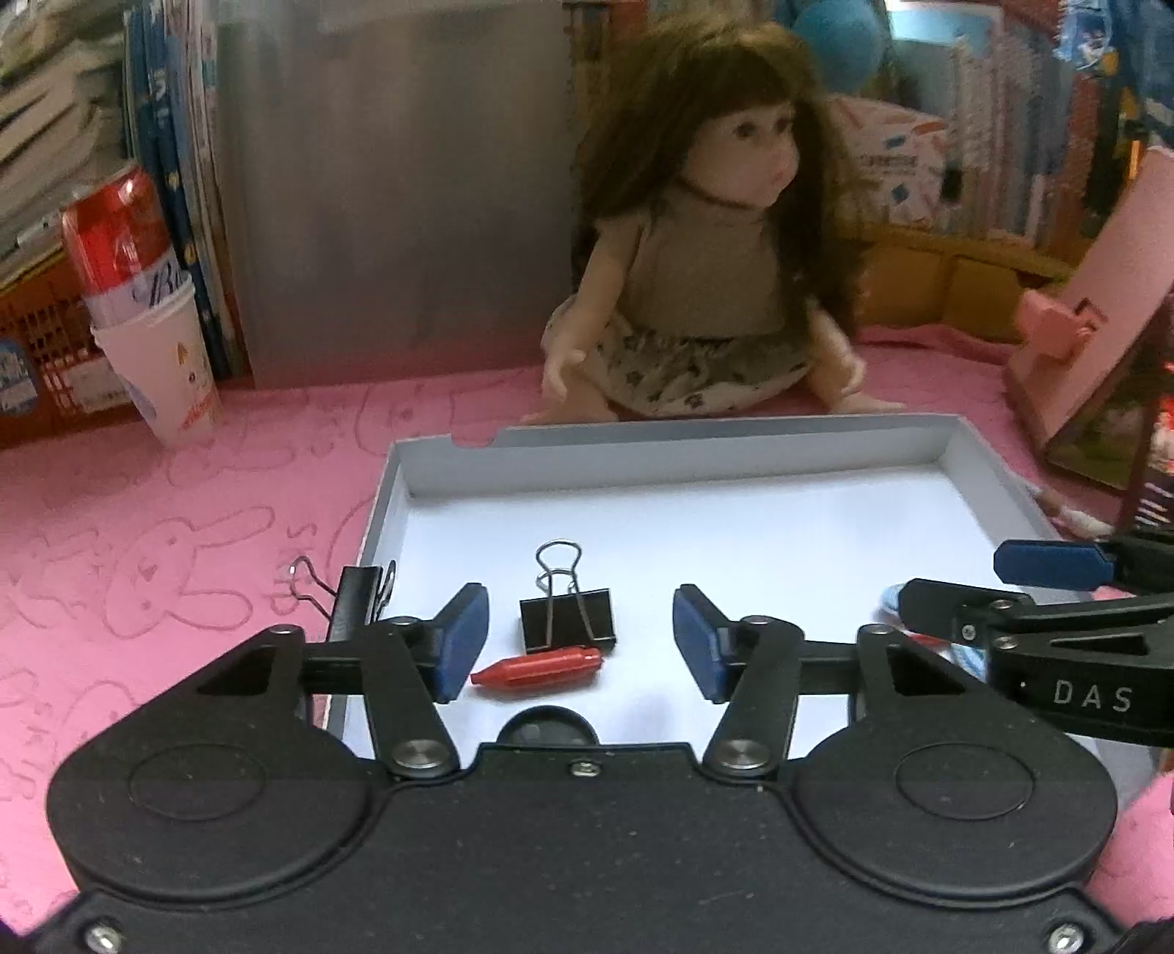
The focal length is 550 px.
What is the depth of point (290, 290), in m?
0.32
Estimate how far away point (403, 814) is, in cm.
4.7
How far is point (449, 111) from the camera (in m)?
0.28
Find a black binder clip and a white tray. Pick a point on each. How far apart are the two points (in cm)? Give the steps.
Black binder clip: at (577, 617), depth ≈ 19.2 cm
White tray: at (792, 518), depth ≈ 24.5 cm
Difference in the image plane ≈ 10.5 cm
Depth difference = 24.5 - 19.2 = 5.3 cm
Total distance = √(difference in the image plane² + depth difference²) = √(10.5² + 5.3²) = 11.8 cm
